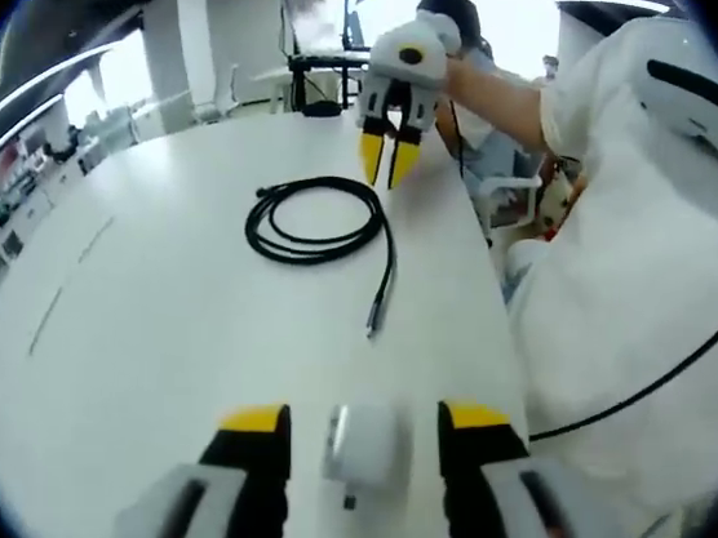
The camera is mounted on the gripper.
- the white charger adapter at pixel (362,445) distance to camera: 11.0 cm
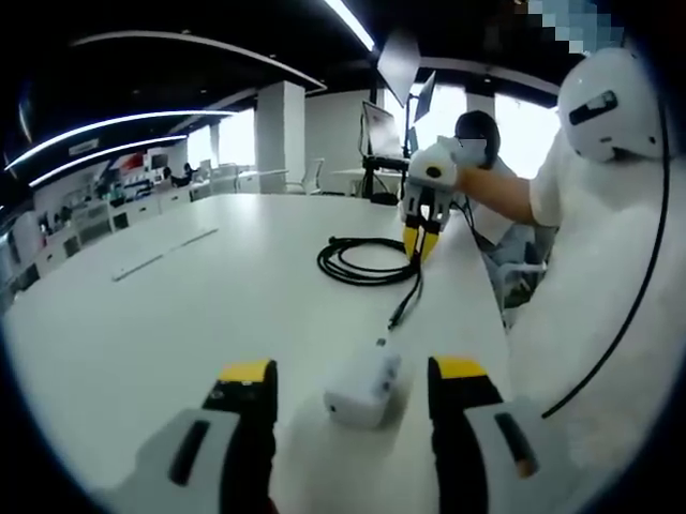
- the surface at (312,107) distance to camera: 428.6 cm
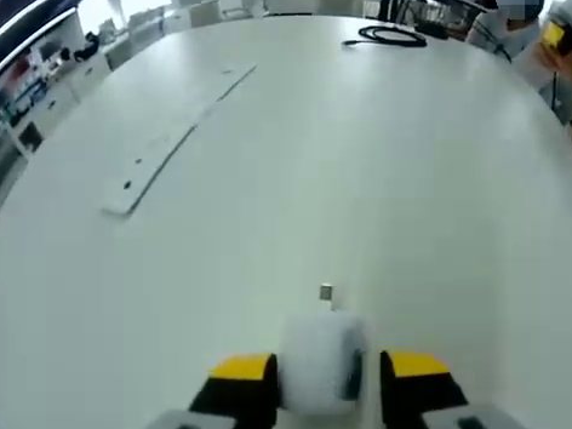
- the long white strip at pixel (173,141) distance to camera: 25.4 cm
